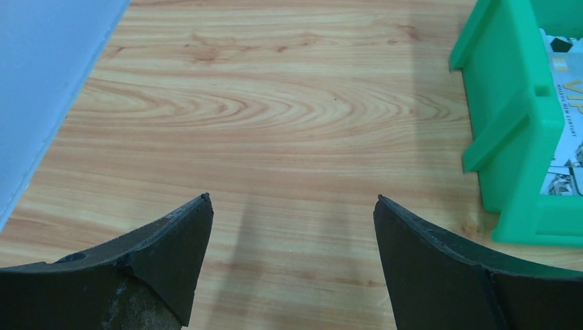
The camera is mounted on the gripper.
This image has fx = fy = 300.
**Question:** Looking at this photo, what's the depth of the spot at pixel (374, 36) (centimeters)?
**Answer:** Close to 26.0 centimeters.

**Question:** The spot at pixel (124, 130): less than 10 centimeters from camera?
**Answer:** No.

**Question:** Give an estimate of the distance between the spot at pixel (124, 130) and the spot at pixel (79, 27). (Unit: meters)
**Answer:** approx 0.151 meters

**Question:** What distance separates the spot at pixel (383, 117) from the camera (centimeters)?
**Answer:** 22.3 centimeters.

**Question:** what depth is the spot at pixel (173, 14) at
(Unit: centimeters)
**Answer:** I'd say 29.8 centimeters.

